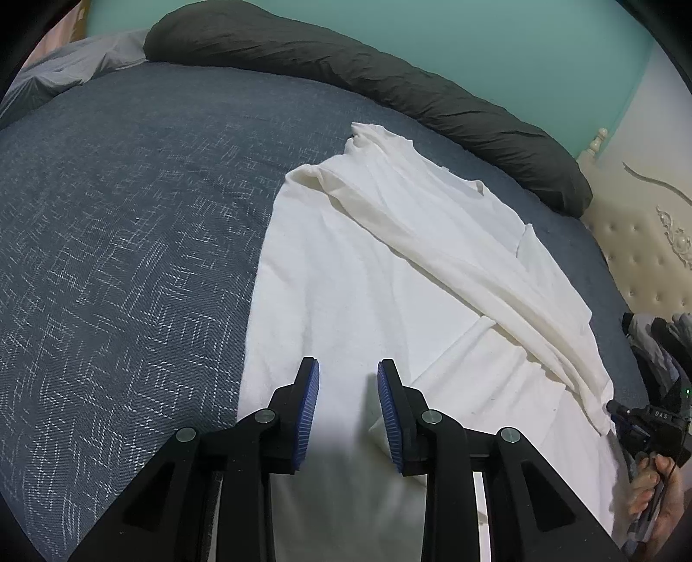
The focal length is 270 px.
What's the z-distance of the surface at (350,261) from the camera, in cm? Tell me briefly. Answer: Measured from the camera, the surface at (350,261) is 17 centimetres away.
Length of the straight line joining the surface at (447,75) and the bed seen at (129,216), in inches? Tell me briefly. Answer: The surface at (447,75) and the bed seen at (129,216) sit about 42 inches from each other.
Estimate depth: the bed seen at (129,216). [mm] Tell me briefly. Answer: In this image, the depth of the bed seen at (129,216) is roughly 125 millimetres.
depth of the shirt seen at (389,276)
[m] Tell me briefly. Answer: Relative to the camera, the shirt seen at (389,276) sits at a depth of 0.17 metres.
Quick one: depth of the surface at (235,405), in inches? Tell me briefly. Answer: The surface at (235,405) has a depth from the camera of 4 inches.
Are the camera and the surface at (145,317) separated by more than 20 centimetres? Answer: no
